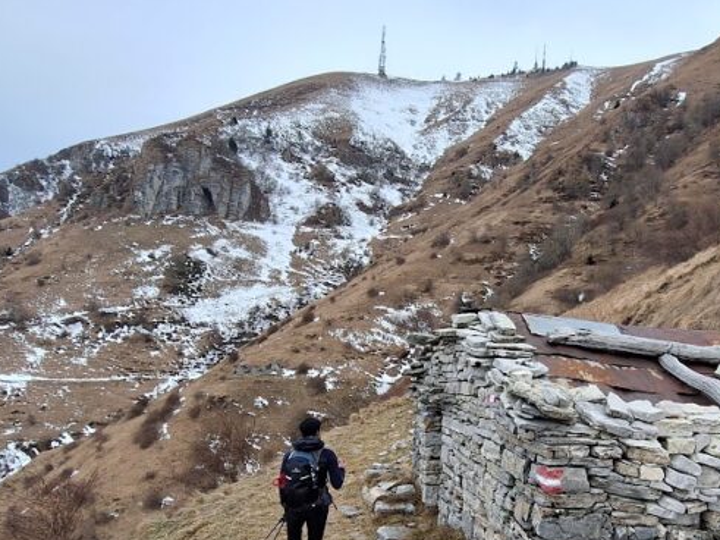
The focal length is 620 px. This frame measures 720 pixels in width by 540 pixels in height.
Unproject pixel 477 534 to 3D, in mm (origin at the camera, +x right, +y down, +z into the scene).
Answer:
(1652, 3742, 8059)

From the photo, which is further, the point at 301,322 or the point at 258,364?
the point at 301,322

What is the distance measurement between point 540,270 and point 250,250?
155 feet

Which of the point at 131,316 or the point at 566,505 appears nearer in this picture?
the point at 566,505

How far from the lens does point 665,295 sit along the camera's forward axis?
16.9 meters

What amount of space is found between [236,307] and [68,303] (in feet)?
52.7

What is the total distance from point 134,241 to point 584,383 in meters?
79.8

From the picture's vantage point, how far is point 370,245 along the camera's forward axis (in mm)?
79521

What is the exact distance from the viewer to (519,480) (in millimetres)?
6726

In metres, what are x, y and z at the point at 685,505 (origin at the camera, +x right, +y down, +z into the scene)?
(3.48, 2.51, 5.83)

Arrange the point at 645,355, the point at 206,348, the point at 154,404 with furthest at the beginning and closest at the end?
the point at 206,348
the point at 154,404
the point at 645,355

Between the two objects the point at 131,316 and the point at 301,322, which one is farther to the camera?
the point at 131,316

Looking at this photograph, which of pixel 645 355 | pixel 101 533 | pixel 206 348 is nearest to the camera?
pixel 645 355

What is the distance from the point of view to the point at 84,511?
26.5m

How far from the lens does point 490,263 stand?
49543 millimetres

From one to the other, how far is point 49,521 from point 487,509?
14.0 m

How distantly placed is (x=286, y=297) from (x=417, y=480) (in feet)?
192

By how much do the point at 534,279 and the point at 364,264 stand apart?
36417mm

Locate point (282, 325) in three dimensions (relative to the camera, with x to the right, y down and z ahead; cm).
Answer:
(-572, 470, 4987)

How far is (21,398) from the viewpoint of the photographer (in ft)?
168

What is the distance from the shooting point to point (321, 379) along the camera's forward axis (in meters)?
37.1

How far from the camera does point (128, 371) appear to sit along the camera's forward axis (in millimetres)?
56010

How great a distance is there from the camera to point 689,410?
6532mm
